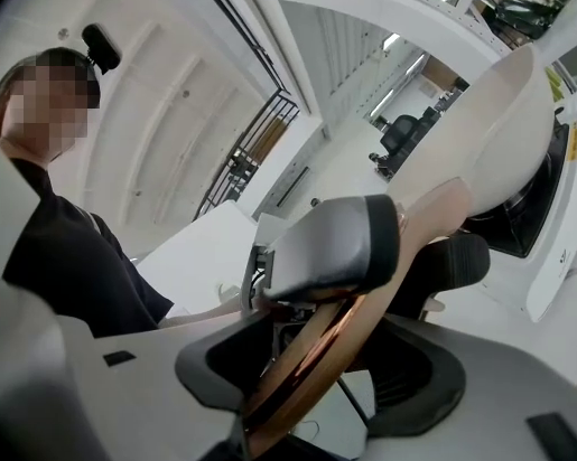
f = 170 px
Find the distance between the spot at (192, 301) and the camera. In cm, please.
214.2 cm
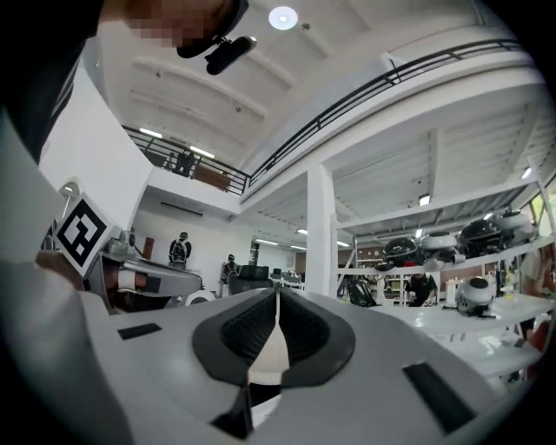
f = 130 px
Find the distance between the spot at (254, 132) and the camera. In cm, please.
454.9 cm
